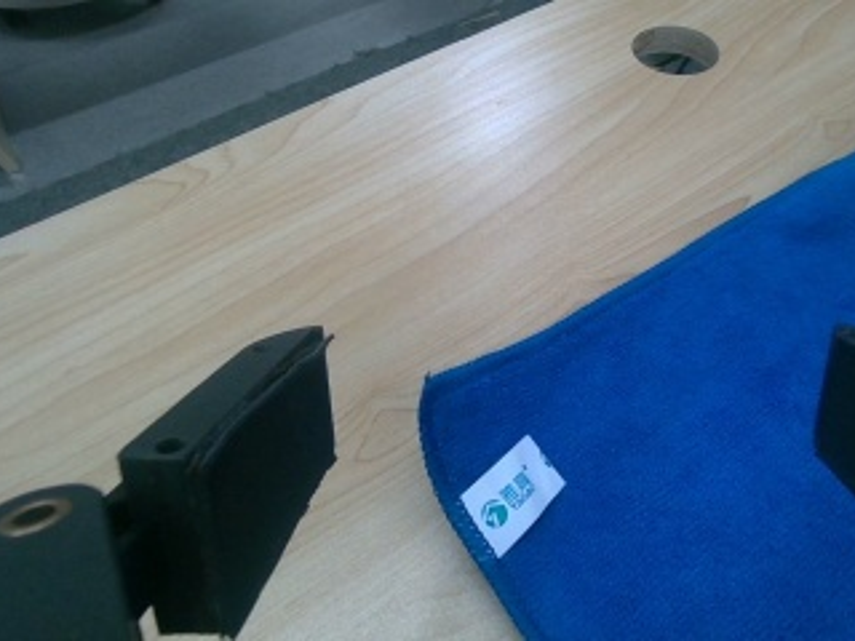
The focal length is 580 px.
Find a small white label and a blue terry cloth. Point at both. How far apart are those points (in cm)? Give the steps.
Small white label: pixel (511, 492), depth ≈ 17.6 cm
Blue terry cloth: pixel (704, 540), depth ≈ 17.9 cm
Offset in the image plane ≈ 6.2 cm
Depth offset = 17.9 - 17.6 = 0.3 cm
Distance = √(offset in the image plane² + depth offset²) = √(6.2² + 0.3²) = 6.2 cm
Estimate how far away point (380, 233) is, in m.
0.254
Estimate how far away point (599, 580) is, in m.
0.173
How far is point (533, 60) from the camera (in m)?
0.326
